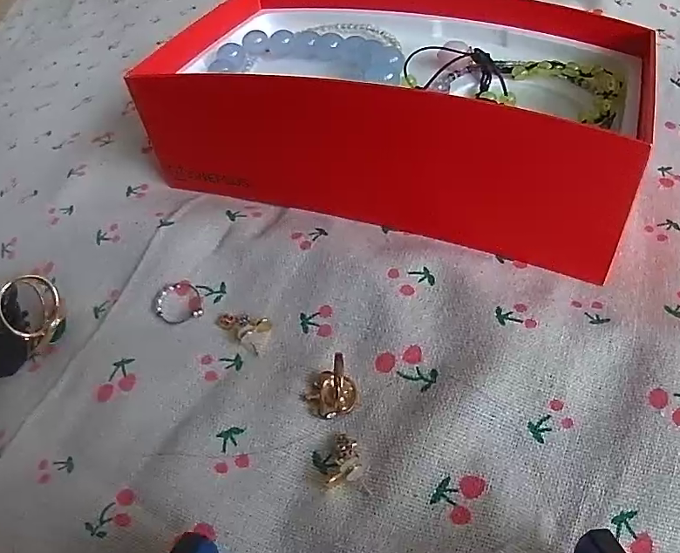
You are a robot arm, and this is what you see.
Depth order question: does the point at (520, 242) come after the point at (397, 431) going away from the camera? yes
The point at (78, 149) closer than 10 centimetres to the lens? no
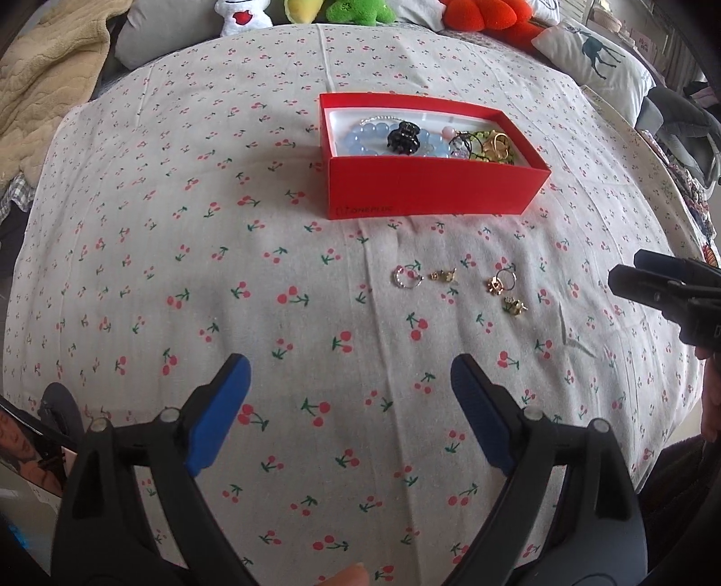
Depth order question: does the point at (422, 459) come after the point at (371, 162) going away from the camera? no
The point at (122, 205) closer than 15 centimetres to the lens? no
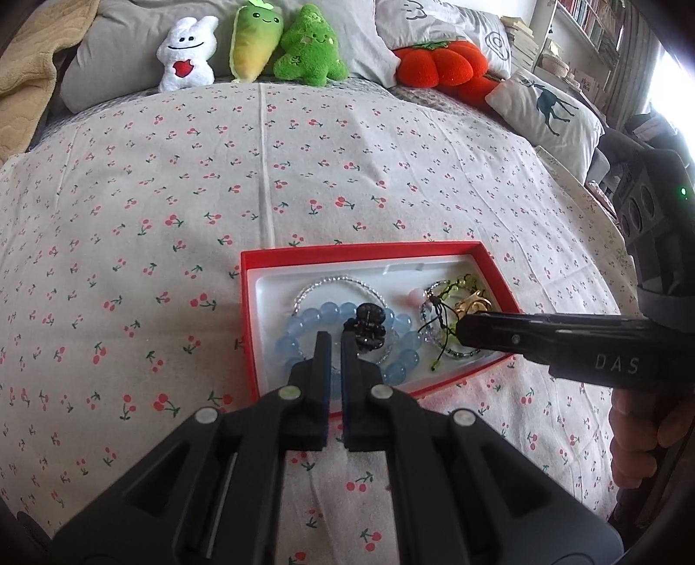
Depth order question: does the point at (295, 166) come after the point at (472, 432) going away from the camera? yes
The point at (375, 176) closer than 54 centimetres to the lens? yes
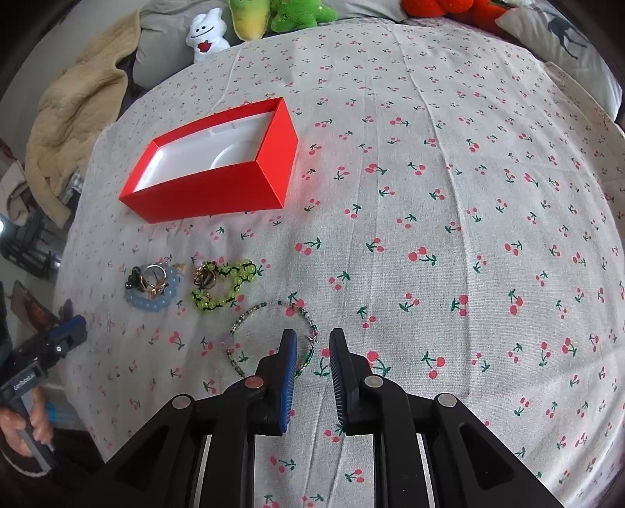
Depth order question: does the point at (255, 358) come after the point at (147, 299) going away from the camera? no
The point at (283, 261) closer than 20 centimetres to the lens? yes
